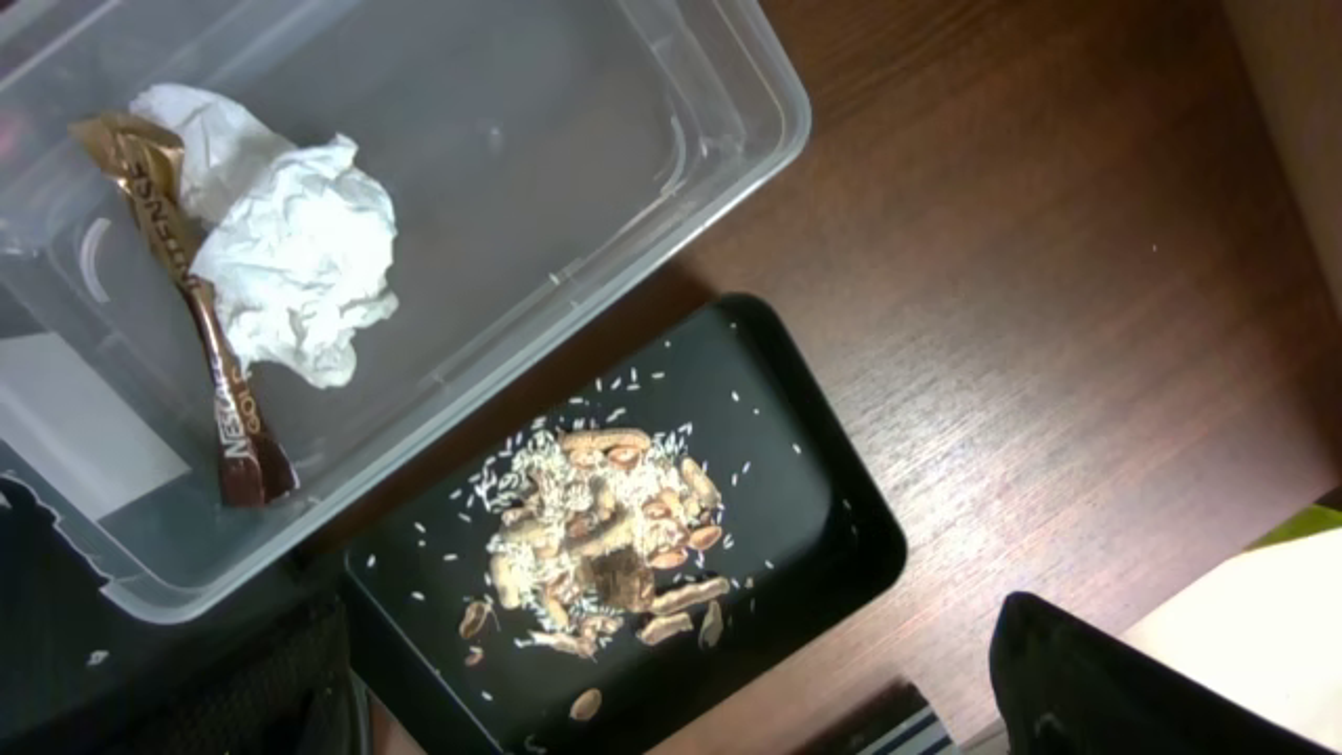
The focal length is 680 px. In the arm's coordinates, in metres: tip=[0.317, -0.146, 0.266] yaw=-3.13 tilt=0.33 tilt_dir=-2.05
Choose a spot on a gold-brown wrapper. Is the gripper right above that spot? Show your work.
Gold-brown wrapper: pixel (133, 147)
Spot straight below the gripper: (586, 367)
Gap right in the picture ≈ -0.182 m
Gap up in the picture ≈ 0.098 m
Picture right, in the arm's axes = (cos(yaw), sin(yaw)) = (cos(-3.13), sin(-3.13)) = (-1.000, -0.012)
Picture up, in the arm's axes = (-sin(yaw), cos(yaw)) = (0.012, -1.000)
Move = gap right * picture right + gap up * picture up = -0.182 * (-1.000, -0.012) + 0.098 * (0.012, -1.000) = (0.183, -0.096) m
New position = tip + move = (0.317, -0.146) + (0.183, -0.096) = (0.500, -0.242) m
Length of the move = sqrt(0.183^2 + (-0.096)^2) = 0.207 m
Lined up (within 0.02 m)? 0.207 >= 0.02, so no
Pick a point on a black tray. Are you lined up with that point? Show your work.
Black tray: pixel (808, 521)
Spot straight below the gripper: (586, 367)
Gap right in the picture ≈ 0.129 m
Gap up in the picture ≈ -0.093 m
Picture right, in the arm's axes = (cos(yaw), sin(yaw)) = (cos(-3.13), sin(-3.13)) = (-1.000, -0.012)
Picture up, in the arm's axes = (-sin(yaw), cos(yaw)) = (0.012, -1.000)
Move = gap right * picture right + gap up * picture up = 0.129 * (-1.000, -0.012) + (-0.093) * (0.012, -1.000) = (-0.130, 0.091) m
New position = tip + move = (0.317, -0.146) + (-0.130, 0.091) = (0.187, -0.055) m
Length of the move = sqrt((-0.130)^2 + 0.091^2) = 0.159 m
Lined up (within 0.02 m)? 0.159 >= 0.02, so no
